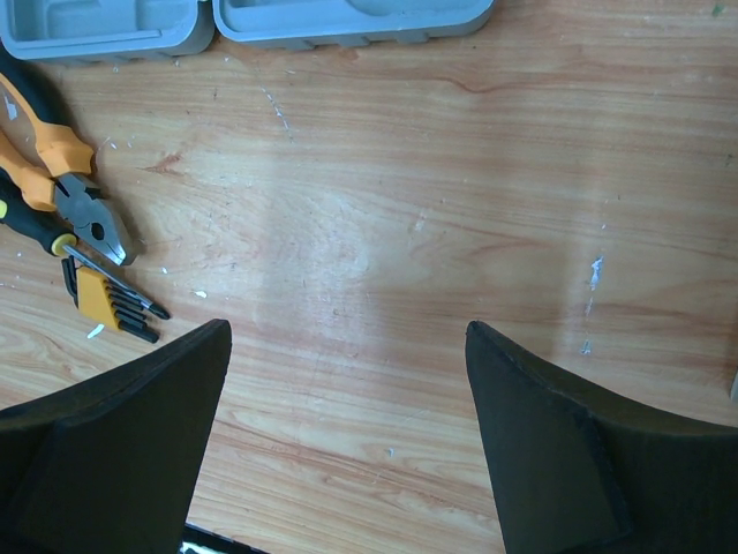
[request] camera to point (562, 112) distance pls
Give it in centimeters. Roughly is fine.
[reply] Depth: 18 centimeters.
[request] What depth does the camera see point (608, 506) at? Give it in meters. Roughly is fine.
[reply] About 0.06 meters.
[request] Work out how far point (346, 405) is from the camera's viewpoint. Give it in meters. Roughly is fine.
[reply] Maybe 0.22 meters.
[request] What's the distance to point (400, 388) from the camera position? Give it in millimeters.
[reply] Close to 213 millimeters.
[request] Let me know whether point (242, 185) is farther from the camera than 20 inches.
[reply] no
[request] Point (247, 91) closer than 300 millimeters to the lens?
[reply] yes
